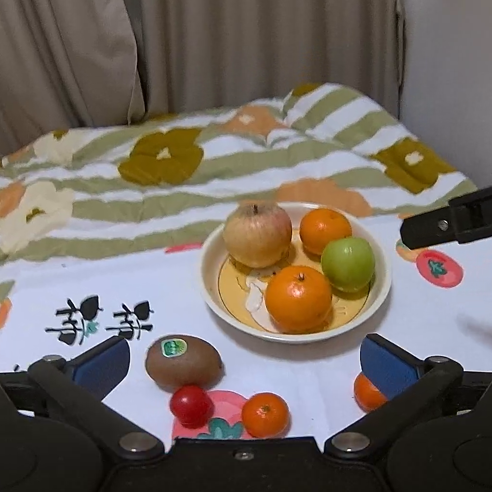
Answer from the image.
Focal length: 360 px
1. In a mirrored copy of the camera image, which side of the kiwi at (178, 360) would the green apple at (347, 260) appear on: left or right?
Left.
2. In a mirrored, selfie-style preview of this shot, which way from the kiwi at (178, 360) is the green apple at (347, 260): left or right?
Left.
